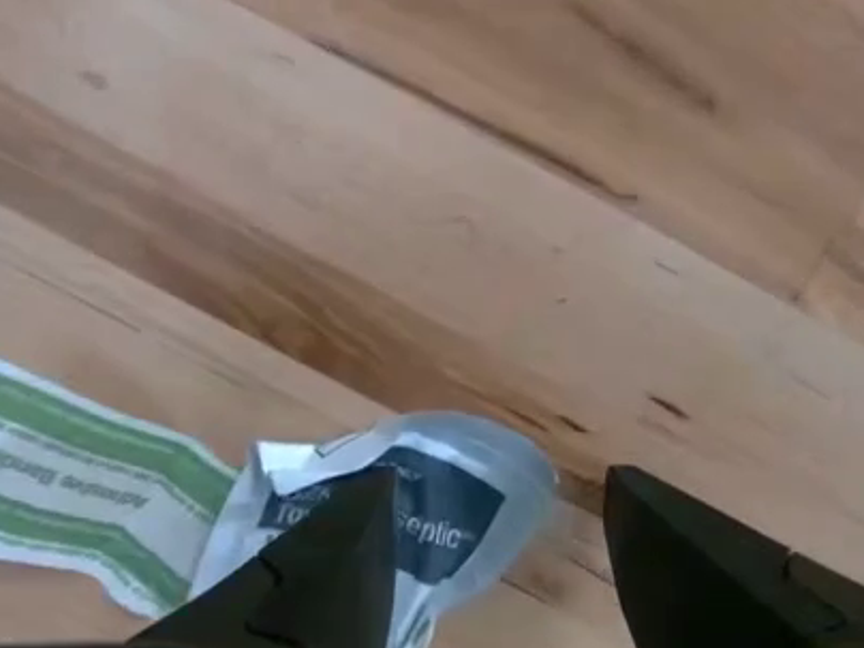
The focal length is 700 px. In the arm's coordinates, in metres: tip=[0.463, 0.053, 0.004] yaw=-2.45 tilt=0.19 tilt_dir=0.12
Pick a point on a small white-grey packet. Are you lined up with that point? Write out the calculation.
Small white-grey packet: at (477, 477)
Spot straight below the gripper: (513, 484)
Offset right in the picture ≈ -0.005 m
Offset up in the picture ≈ 0.002 m
Picture right, in the arm's axes = (cos(yaw), sin(yaw)) = (cos(-2.45), sin(-2.45)) = (-0.770, -0.638)
Picture up, in the arm's axes = (-sin(yaw), cos(yaw)) = (0.638, -0.770)
Move = offset right × picture right + offset up × picture up = -0.005 × (-0.770, -0.638) + 0.002 × (0.638, -0.770) = (0.005, 0.002) m
New position = tip + move = (0.463, 0.053) + (0.005, 0.002) = (0.468, 0.055) m
Length of the move = √(0.005² + 0.002²) = 0.005 m
Lined up (within 0.02 m)? 0.005 < 0.02, so yes
